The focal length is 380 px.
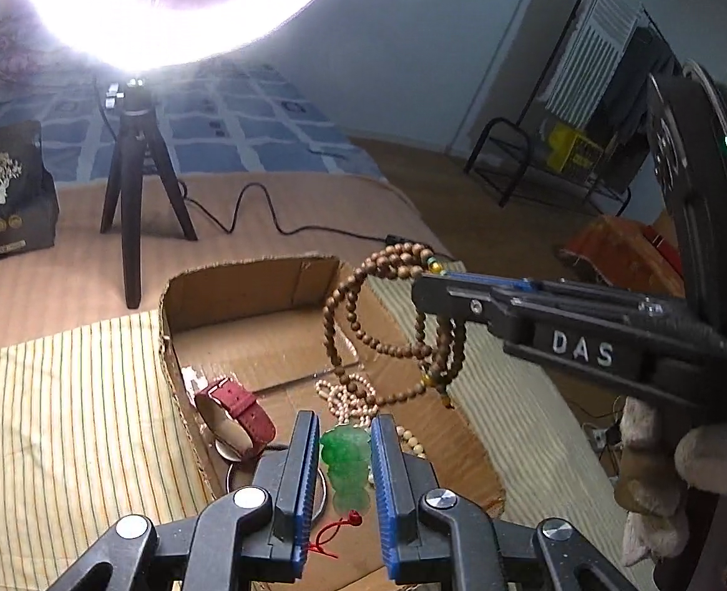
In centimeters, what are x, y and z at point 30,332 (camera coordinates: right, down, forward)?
(-29.2, 2.5, 24.3)

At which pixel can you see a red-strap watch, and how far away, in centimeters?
[237,410], 20.9 centimeters

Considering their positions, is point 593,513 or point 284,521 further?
point 593,513

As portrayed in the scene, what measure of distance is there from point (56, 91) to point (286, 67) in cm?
96.6

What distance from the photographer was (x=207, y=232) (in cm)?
41.7

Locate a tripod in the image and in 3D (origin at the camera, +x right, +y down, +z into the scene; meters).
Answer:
(133, 182), at (-0.193, -0.100, 0.275)

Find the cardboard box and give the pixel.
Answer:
(241, 292)

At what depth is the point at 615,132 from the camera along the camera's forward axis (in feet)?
5.77

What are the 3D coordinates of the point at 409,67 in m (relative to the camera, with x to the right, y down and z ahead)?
(0.230, -1.095, 1.606)

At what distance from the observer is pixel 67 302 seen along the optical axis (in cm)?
28.1

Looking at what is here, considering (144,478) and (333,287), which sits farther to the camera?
(333,287)

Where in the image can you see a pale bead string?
(351,398)

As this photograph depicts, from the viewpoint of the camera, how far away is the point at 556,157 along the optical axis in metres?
1.82

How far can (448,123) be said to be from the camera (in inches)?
76.17

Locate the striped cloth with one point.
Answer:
[28,432]

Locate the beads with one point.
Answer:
(376, 348)

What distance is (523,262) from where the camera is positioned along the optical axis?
4.655 ft

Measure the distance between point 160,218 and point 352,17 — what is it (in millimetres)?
1434

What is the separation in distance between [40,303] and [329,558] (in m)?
0.34

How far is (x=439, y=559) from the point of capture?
0.06 meters

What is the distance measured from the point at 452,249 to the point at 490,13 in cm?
133.4

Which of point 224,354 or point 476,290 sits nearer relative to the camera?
point 476,290

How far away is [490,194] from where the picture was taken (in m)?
1.83
